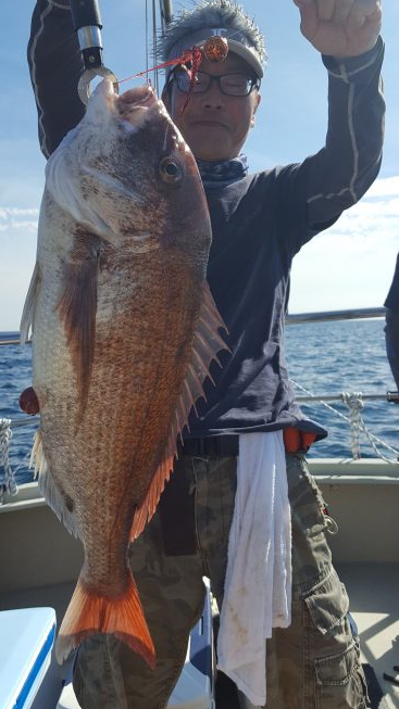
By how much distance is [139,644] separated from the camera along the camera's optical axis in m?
1.56

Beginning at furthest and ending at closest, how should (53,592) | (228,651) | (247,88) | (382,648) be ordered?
(53,592), (382,648), (247,88), (228,651)

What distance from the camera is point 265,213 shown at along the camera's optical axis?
6.58ft

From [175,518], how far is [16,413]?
1100cm

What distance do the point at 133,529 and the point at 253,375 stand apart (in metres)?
0.61

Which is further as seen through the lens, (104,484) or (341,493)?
(341,493)

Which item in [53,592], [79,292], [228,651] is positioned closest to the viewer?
[79,292]

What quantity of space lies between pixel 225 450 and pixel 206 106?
1.22 metres

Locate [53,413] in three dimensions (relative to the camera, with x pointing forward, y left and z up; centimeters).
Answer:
(148, 37, -15)

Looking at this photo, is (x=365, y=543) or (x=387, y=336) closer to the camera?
(x=387, y=336)

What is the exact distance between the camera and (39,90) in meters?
1.76

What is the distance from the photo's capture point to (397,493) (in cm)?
433

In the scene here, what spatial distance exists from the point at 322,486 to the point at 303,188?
2920mm

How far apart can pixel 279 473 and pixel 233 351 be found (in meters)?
0.42

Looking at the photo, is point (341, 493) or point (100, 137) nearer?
point (100, 137)

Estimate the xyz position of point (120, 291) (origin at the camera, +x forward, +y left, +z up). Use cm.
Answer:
(144, 20, 16)

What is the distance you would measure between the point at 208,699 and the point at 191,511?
94 cm

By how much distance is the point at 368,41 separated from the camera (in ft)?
5.24

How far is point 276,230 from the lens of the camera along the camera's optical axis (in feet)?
6.64

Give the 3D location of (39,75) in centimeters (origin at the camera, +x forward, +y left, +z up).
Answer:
(173, 49, 86)

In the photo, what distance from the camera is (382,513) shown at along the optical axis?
4383 mm

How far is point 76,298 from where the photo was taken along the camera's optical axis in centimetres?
142

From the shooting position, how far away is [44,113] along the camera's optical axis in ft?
5.93
